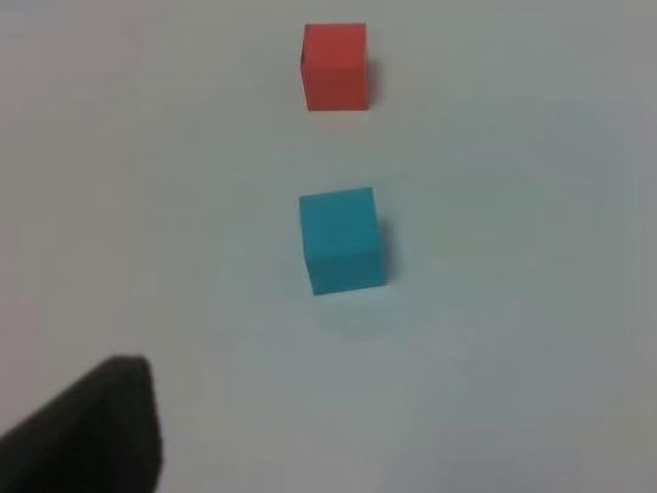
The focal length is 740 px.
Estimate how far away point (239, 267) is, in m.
0.41
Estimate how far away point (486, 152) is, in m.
0.46
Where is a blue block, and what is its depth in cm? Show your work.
Position in the image: (343, 241)
Edges: (335, 192), (349, 290)
Size in the image = √((349 − 335)² + (290 − 192)²) = 99 px
Physical size ≈ 5.3 cm
Distance = focal length × physical size ÷ size in the image = 740 × 5.3 ÷ 99 = 39.6 cm
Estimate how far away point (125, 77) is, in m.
0.51
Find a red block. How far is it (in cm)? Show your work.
Position in the image: (335, 66)
Edges: (335, 23), (335, 110)
Size in the image = 110 − 23 = 87 px
Physical size ≈ 5.5 cm
Distance = focal length × physical size ÷ size in the image = 740 × 5.5 ÷ 87 = 46.8 cm
